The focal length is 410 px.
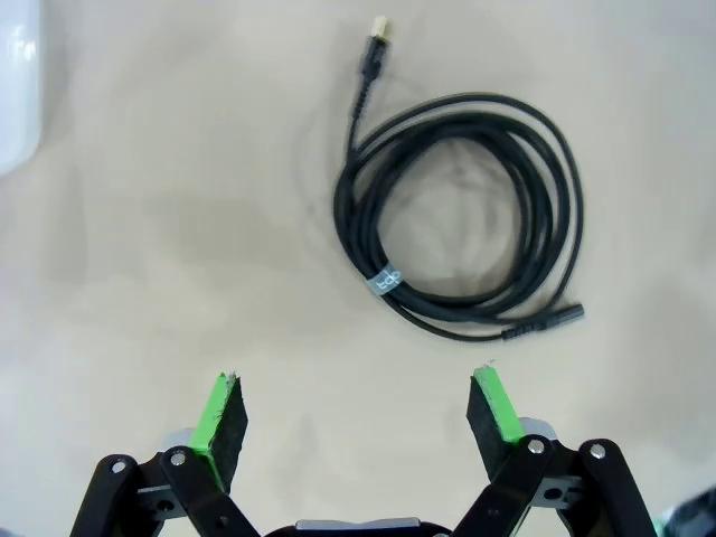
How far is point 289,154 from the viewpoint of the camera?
219 millimetres

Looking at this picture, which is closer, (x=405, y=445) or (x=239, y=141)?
(x=239, y=141)

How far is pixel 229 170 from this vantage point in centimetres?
21.9

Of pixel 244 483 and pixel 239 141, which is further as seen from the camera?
pixel 244 483

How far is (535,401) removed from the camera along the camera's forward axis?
0.255 metres

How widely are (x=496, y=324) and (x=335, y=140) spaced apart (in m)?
0.144

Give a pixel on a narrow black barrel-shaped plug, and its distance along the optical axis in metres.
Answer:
(547, 323), 0.232 metres

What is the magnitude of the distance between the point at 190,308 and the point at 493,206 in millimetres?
193

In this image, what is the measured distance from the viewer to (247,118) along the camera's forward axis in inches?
8.43

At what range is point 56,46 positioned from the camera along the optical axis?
0.194 meters

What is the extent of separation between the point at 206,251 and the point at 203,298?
29 mm

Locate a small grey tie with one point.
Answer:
(387, 281)

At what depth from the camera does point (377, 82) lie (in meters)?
0.213

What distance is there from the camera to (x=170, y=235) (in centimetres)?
22.5

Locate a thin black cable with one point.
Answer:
(470, 239)

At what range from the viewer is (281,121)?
21.5cm

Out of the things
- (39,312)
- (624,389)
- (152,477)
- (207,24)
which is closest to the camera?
(152,477)

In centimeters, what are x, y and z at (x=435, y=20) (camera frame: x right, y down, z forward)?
(4.7, -15.3, 20.6)

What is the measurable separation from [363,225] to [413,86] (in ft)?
0.286

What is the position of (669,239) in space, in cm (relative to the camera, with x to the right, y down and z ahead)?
(23.4, -2.7, 23.8)
